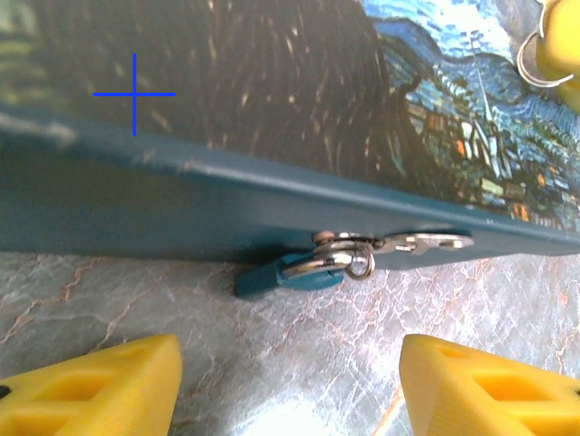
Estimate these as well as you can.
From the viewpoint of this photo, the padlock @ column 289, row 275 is 9.3 centimeters away.
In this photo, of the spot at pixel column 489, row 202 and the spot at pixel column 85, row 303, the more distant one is the spot at pixel column 85, row 303.
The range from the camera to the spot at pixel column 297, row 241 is 8.1 centimeters.
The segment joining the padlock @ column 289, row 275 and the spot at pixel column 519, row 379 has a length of 5.4 centimeters.
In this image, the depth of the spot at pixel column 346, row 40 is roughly 5.3 centimeters.
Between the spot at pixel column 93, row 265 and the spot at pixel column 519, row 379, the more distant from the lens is the spot at pixel column 93, row 265.
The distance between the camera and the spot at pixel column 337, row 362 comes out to 13.1 centimeters.
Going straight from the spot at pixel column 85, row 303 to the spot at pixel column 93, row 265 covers 1.0 centimeters.
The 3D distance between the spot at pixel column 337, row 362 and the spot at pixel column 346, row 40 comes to 11.2 centimeters.
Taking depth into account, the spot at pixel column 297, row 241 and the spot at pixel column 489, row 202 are 4.0 centimeters apart.
